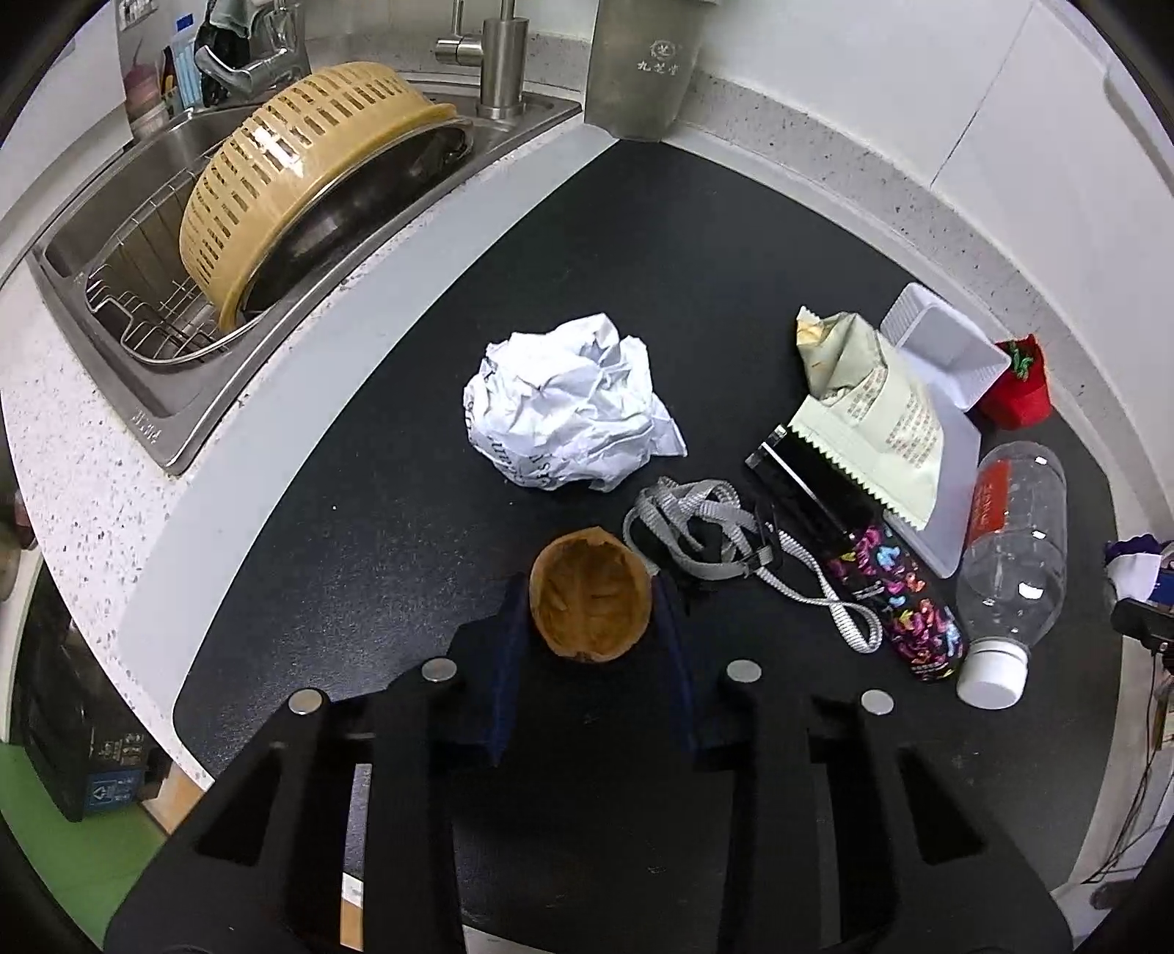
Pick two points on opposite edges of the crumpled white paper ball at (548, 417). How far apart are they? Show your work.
Actual size ≈ 5.8 cm
Endpoints: (474, 448), (651, 375)
Apparent size = sqrt((651 - 474)^2 + (448 - 375)^2) = 191 px
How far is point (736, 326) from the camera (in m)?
0.197
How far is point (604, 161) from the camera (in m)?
0.253
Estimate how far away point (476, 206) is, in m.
0.212
